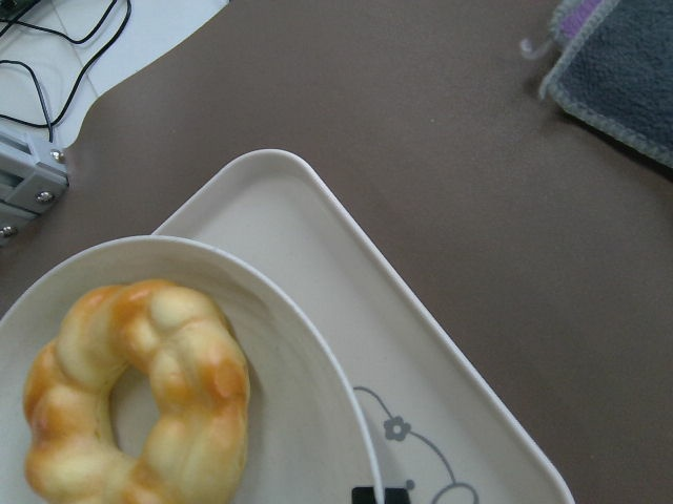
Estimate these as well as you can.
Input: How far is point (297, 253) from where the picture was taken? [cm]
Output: ~23.0 centimetres
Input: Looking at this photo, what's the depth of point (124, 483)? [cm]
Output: ~17.4 centimetres
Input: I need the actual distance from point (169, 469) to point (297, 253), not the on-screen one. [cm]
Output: ~10.4 centimetres
